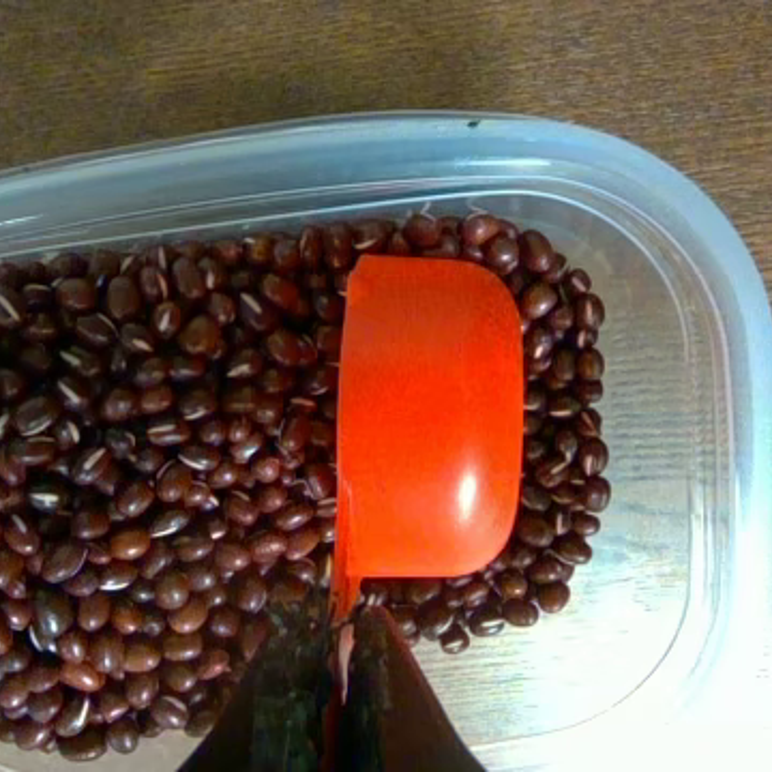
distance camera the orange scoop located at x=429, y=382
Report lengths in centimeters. Roughly 10.9 cm.
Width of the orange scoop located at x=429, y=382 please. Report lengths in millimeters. Roughly 30 mm.
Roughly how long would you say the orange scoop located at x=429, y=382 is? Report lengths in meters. Roughly 0.053 m.
